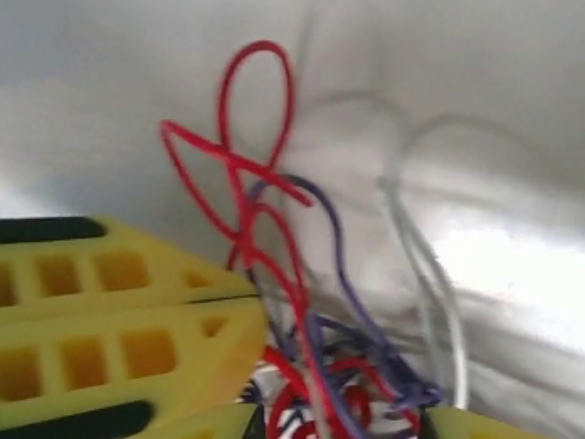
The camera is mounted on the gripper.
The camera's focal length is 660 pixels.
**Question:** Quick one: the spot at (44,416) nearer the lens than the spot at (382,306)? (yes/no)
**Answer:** Yes

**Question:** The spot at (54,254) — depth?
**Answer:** 5.2 inches

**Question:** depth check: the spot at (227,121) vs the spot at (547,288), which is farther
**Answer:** The spot at (227,121)

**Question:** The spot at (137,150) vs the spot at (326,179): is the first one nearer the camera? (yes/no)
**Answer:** No

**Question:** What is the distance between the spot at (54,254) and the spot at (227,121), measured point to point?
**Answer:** 1.9 inches

